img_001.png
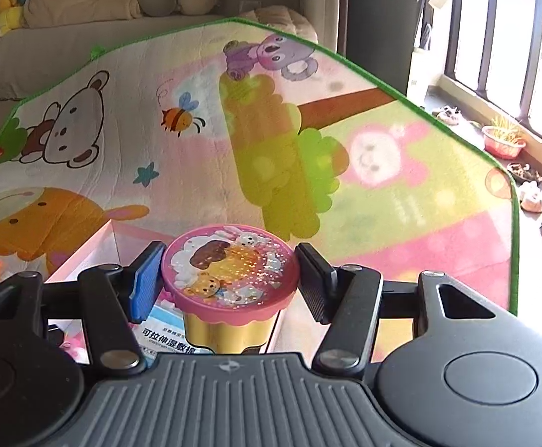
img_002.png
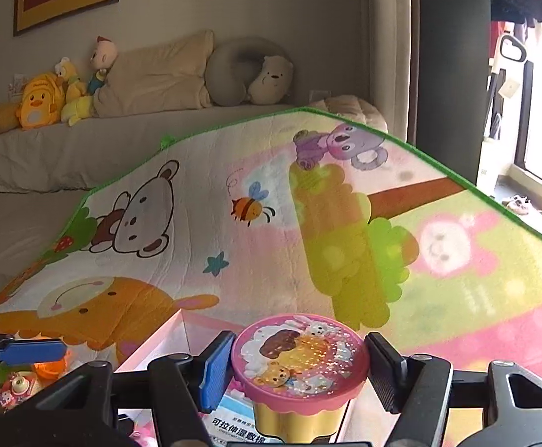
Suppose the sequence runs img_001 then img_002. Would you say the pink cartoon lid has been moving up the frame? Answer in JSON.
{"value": "no"}
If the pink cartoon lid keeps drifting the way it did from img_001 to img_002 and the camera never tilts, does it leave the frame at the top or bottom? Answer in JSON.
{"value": "bottom"}
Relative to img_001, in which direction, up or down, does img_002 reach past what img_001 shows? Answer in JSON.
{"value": "up"}
